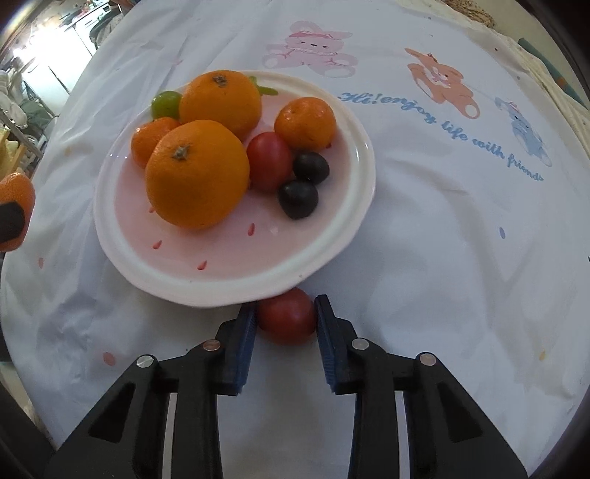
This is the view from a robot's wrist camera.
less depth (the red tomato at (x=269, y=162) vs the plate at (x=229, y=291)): the plate
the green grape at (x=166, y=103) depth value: 13 cm
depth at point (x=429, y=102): 16 cm
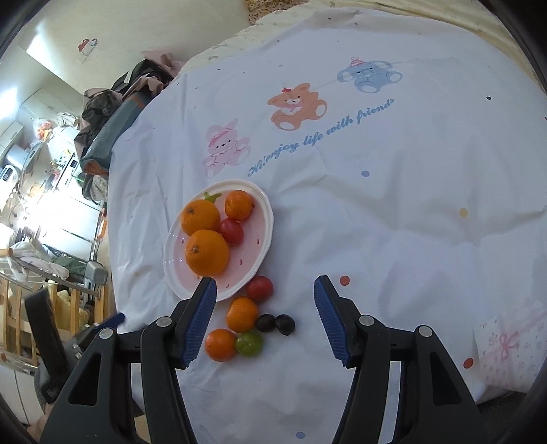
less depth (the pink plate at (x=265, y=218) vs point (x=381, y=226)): point (x=381, y=226)
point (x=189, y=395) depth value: 21 cm
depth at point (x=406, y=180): 20 cm
